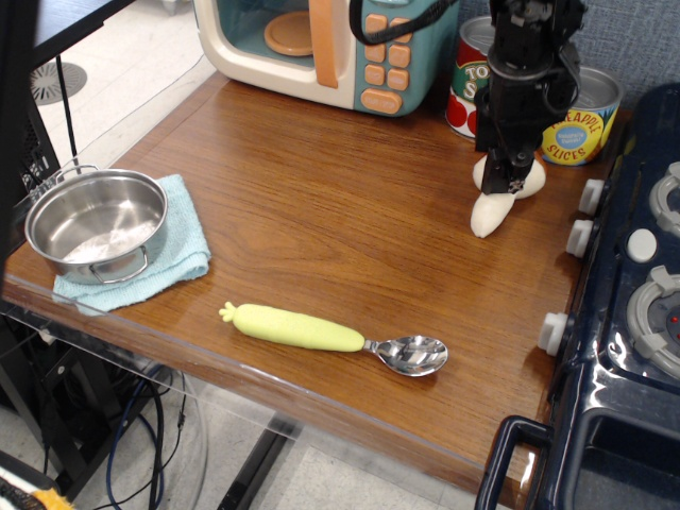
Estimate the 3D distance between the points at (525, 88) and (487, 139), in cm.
9.4
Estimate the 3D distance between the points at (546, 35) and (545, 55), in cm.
2.1
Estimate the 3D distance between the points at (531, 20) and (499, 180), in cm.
12.7
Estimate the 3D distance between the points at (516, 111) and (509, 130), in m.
0.013
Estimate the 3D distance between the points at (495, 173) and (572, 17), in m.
0.113
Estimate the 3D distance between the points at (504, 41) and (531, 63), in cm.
2.1
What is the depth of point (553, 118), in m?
0.431
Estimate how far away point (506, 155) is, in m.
0.435
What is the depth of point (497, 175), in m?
0.448
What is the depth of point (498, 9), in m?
0.387
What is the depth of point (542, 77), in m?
0.396
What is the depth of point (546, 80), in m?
0.402
